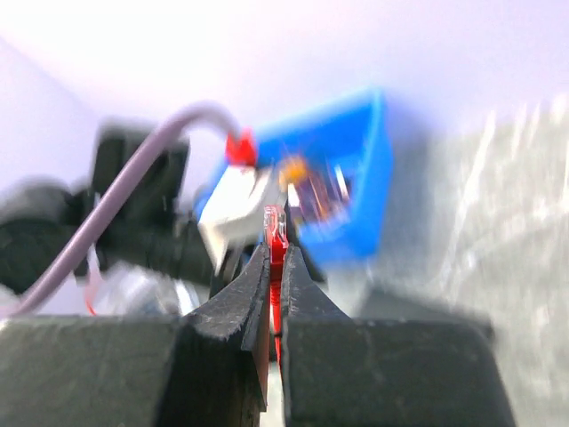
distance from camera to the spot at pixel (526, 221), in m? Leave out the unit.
0.448
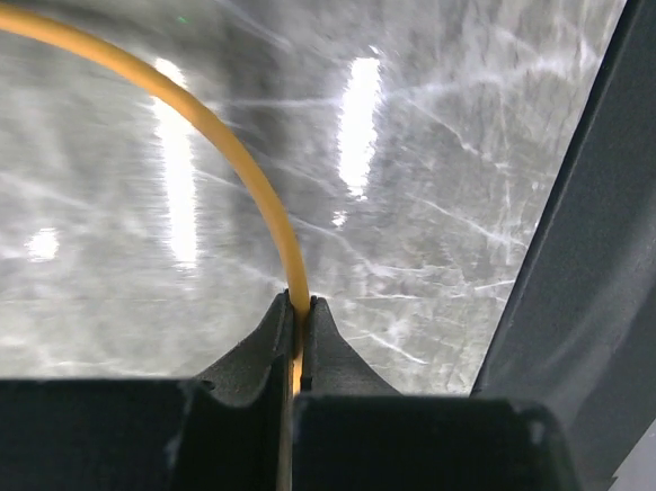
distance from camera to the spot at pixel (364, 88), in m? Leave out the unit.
0.141
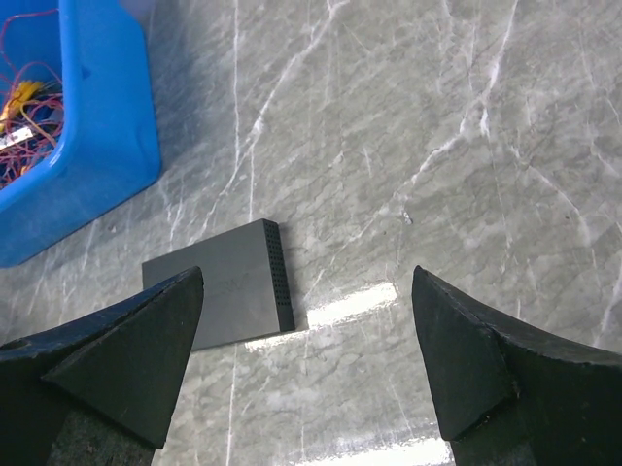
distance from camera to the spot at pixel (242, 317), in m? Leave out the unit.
0.331
